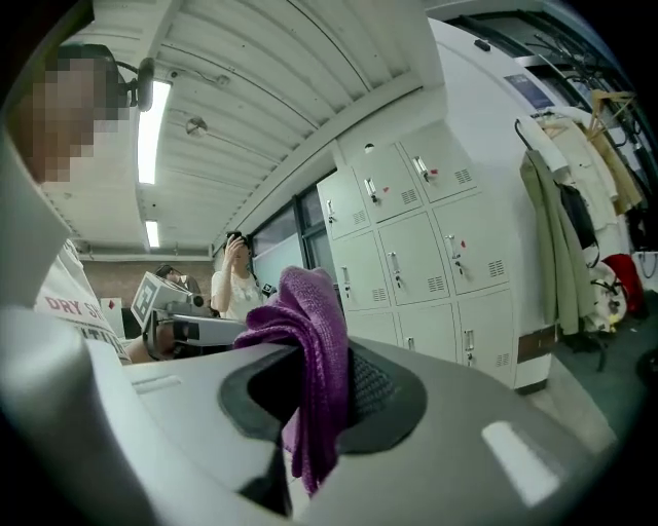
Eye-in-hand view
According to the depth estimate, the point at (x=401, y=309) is 2.5 ft from the camera.
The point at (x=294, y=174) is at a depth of 6.4 ft.
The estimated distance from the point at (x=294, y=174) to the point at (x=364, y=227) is 5.2 ft.
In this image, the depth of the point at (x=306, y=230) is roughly 7.2 ft.
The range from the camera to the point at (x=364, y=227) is 2.9 ft.
